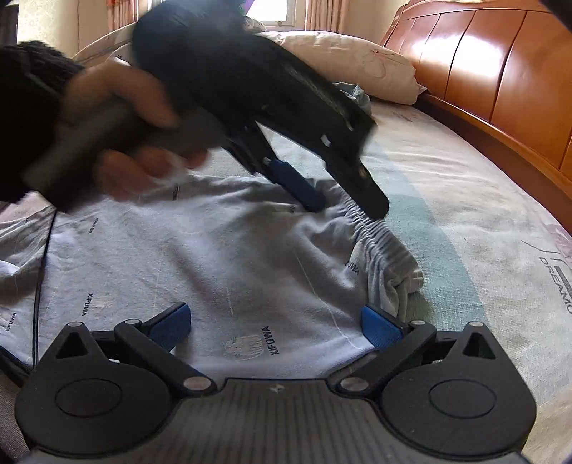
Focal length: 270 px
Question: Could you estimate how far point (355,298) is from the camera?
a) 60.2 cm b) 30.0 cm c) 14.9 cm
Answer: c

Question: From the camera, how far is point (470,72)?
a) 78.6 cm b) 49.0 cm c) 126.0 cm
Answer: b

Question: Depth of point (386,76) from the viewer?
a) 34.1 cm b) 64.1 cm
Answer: b

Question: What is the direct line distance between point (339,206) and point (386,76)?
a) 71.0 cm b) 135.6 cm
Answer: a

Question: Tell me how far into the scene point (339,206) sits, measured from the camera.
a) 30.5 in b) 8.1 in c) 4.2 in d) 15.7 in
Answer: b

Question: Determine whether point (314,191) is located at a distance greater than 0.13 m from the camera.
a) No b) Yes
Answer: b

